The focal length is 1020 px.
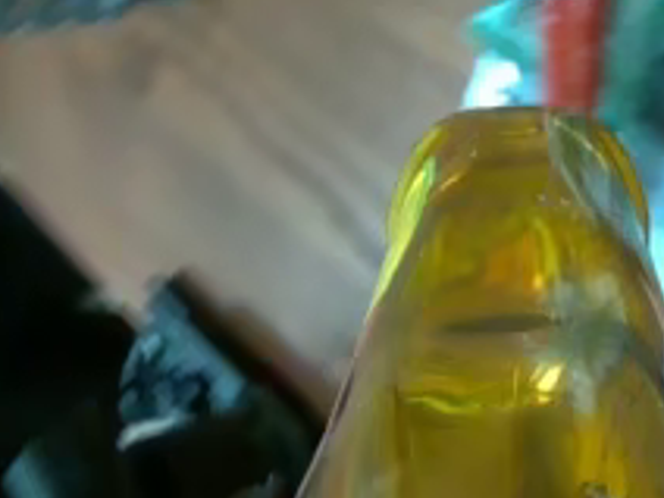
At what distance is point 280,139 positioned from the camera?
1.770 feet

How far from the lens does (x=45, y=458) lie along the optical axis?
0.460 m

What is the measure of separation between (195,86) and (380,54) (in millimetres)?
171

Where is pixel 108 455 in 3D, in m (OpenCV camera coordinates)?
(-0.092, 0.088, 0.467)

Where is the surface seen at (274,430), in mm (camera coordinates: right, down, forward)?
(-26, 90, 532)

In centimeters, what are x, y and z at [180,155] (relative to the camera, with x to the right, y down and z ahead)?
(-8.7, -5.7, 62.8)

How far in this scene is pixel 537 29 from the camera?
326mm

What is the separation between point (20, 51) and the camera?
31.93 inches

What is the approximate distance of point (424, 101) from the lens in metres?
0.446

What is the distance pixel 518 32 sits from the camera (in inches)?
13.26

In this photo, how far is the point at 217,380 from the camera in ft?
1.882

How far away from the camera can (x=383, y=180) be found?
476 millimetres

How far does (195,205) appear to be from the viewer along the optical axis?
0.622 metres
